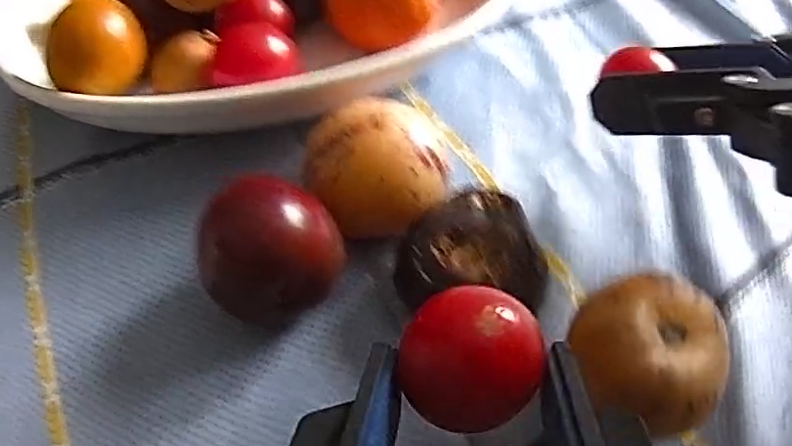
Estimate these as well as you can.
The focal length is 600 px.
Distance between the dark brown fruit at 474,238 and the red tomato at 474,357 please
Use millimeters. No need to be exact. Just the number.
61
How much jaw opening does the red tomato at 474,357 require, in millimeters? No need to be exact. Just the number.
27
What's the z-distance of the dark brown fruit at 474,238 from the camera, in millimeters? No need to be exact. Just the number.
164
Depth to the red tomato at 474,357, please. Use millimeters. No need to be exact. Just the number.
106
